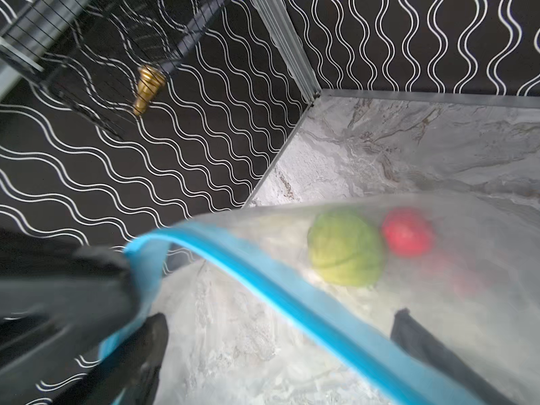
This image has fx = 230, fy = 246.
[request] Compute the lateral displacement of the brass fitting at (149, 88) from the center of the fingertips.
[reply] left: 145 mm
[request] What is the forward (approach-axis) distance from the jaw tips to the brass fitting at (149, 88)?
[reply] 220 mm
[request] The brass fitting at (149, 88) relative to the end effector axis, up/down, as seen from the wrist camera?
[reply] up: 74 mm
